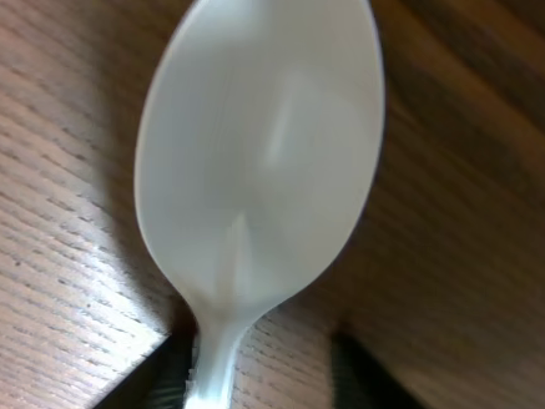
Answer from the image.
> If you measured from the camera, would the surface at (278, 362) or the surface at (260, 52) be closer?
the surface at (260, 52)
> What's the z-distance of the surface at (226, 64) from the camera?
0.061 m
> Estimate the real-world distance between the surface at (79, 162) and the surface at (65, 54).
0.019 m
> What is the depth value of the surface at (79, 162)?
0.074 m
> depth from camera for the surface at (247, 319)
0.081 m
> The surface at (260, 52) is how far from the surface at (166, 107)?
0.017 m
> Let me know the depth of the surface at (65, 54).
0.067 m
